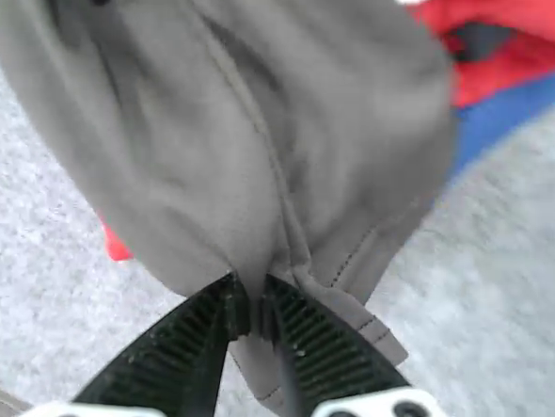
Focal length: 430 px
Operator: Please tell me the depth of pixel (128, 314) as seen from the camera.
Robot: 22.4 cm
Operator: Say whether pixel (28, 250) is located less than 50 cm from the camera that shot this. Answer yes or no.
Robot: Yes
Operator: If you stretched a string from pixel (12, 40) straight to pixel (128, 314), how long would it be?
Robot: 13.8 cm
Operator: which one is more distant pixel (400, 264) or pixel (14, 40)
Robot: Pixel (400, 264)
